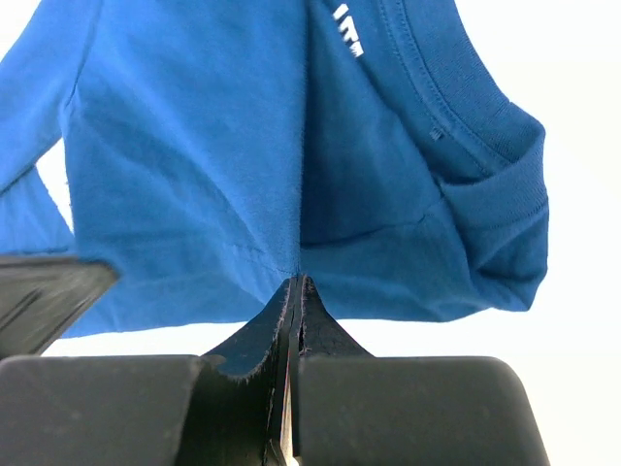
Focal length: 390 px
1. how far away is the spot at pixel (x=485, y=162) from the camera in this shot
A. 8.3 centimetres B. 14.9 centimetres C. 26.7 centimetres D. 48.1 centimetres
B
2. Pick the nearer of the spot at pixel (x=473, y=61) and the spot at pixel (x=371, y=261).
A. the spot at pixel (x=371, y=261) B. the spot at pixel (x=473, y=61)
B
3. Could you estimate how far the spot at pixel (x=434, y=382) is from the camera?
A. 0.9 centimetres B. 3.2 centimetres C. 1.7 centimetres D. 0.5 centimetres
B
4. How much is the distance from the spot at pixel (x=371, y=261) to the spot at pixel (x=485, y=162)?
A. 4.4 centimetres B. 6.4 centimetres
B
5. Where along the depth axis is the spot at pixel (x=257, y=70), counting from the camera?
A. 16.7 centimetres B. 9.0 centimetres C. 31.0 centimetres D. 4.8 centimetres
A
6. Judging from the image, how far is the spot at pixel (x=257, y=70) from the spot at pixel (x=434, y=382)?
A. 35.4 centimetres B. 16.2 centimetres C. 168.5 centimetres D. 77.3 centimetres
B
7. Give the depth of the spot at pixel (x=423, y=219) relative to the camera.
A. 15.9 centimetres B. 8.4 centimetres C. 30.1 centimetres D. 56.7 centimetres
A
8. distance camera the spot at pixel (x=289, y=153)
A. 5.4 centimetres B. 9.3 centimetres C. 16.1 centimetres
C
